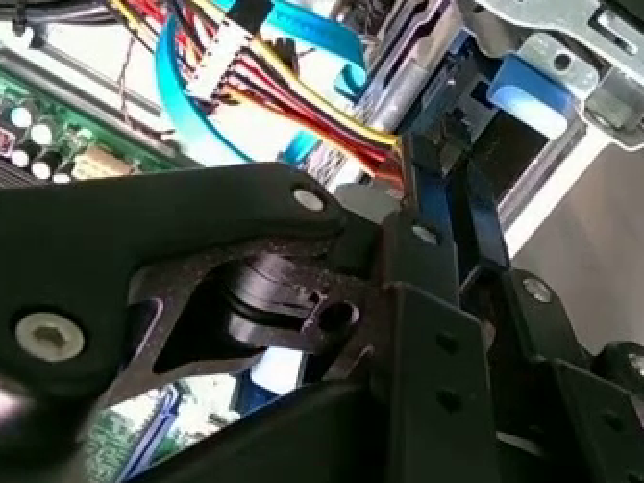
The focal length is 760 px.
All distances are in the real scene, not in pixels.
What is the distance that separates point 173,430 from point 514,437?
1.038ft

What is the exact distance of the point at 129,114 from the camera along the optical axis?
12.56 inches

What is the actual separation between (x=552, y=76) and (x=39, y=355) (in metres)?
0.11

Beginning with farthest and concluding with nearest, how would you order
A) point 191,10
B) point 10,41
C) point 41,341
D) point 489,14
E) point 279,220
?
point 10,41, point 191,10, point 489,14, point 279,220, point 41,341

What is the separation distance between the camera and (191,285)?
0.10 meters

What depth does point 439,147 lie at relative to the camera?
6.14 inches

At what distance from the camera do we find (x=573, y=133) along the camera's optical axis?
0.16m

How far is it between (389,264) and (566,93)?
2.48 inches

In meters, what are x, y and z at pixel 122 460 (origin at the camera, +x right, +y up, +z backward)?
(-0.103, -0.113, -0.401)

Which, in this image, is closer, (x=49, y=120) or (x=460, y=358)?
(x=460, y=358)

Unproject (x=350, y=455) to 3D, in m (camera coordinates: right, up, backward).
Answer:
(0.003, -0.023, -0.081)

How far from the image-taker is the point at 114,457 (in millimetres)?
401

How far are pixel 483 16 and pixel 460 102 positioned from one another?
1.8 centimetres

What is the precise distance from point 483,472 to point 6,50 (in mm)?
292

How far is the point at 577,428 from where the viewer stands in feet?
0.29

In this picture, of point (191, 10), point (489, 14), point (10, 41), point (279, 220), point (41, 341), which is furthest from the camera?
point (10, 41)

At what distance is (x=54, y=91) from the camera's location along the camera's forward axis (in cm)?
31.6

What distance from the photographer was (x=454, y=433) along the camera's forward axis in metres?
0.08

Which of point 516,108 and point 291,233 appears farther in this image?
point 516,108

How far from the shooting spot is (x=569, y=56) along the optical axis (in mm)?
143

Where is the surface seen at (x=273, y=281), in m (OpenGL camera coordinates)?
(-0.007, -0.006, -0.109)

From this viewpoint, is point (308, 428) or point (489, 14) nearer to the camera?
point (308, 428)
